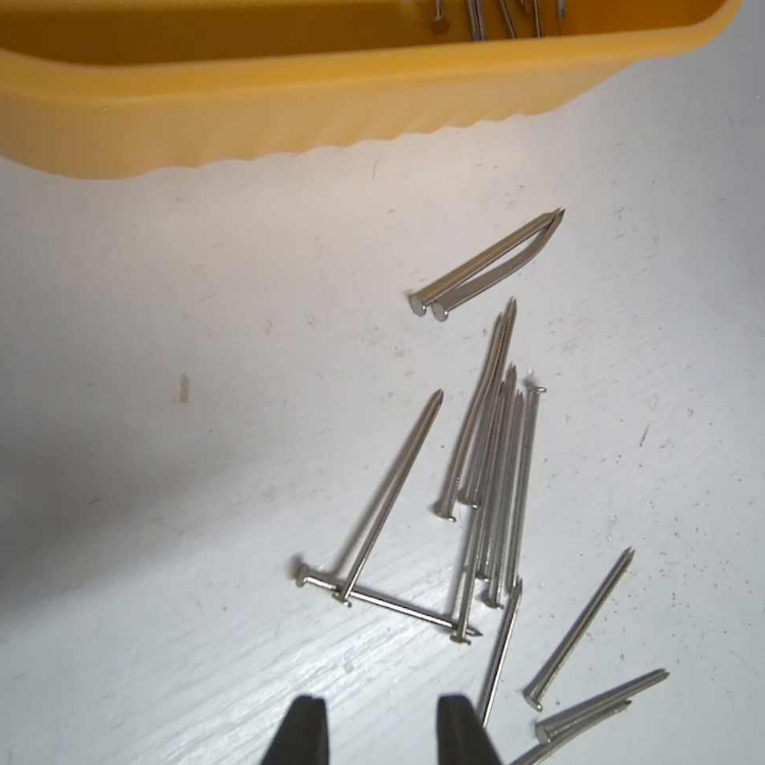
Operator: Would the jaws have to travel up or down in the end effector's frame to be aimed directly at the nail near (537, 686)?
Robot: It's down.
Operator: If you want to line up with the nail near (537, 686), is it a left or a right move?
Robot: right
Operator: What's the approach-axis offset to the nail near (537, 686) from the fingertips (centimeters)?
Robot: I'd say 7.5 cm.
